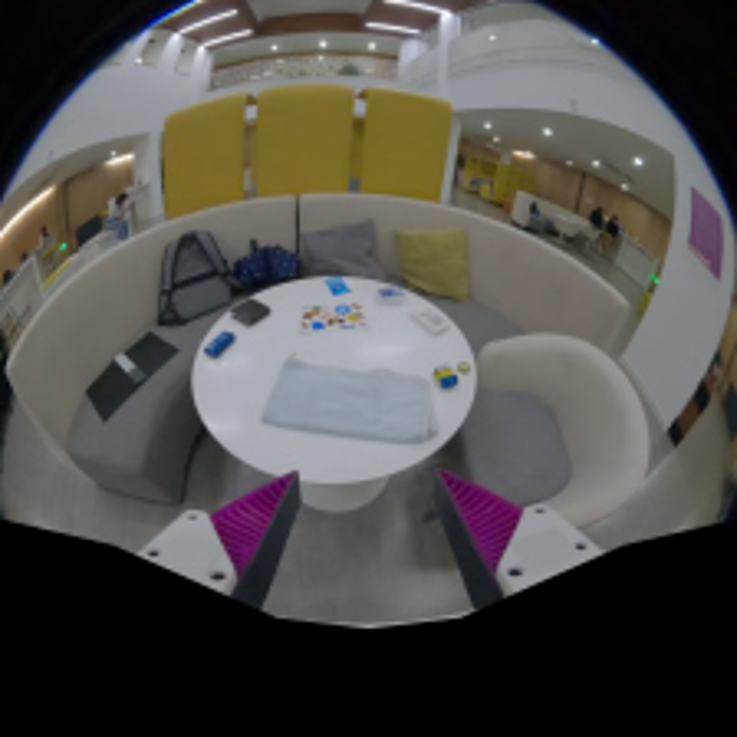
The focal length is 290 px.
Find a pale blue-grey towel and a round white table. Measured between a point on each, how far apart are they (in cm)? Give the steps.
Pale blue-grey towel: at (350, 403), depth ≈ 65.1 cm
Round white table: at (251, 409), depth ≈ 63.1 cm
Difference across the image ≈ 23.3 cm
Depth difference = 65.1 - 63.1 = 2.0 cm
Total distance = √(difference across the image² + depth difference²) = √(23.3² + 2.0²) = 23.4 cm
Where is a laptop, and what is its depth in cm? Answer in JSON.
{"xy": [126, 383], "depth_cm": 87.9}
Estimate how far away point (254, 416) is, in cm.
61.8
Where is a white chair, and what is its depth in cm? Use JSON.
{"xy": [567, 403], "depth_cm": 88.3}
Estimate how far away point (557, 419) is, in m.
0.919
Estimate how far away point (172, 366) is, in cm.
100.9
